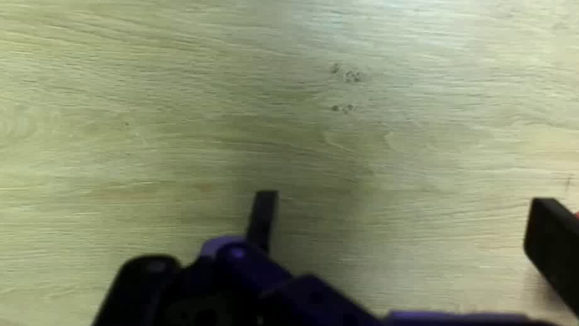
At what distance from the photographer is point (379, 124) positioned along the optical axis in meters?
0.362

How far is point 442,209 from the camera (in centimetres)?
37.9

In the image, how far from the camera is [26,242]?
409 millimetres

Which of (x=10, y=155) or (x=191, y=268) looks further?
(x=10, y=155)

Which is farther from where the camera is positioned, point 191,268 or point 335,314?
point 191,268

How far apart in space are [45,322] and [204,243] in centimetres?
17.5

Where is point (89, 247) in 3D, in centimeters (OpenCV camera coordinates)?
(-17.3, 7.3, 40.7)

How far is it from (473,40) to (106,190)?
0.313 m

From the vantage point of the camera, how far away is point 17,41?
35.9cm

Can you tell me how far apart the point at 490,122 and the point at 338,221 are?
0.144 meters

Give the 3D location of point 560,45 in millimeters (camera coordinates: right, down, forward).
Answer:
(201, -87, 339)

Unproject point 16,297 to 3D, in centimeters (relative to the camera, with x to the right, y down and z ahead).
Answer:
(-24.6, 12.2, 42.6)

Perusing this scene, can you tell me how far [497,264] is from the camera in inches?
15.40

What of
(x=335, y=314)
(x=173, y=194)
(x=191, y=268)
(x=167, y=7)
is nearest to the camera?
(x=335, y=314)

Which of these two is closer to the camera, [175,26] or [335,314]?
[335,314]

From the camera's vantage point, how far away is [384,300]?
0.407 meters

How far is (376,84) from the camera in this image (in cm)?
35.4

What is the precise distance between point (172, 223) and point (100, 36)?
0.158 meters

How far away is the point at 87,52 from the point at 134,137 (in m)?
0.072

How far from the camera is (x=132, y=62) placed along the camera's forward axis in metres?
0.359

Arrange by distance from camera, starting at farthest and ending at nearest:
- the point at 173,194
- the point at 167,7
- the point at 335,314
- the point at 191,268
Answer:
1. the point at 173,194
2. the point at 167,7
3. the point at 191,268
4. the point at 335,314

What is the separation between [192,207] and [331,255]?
0.125m

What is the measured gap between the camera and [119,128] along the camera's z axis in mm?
374
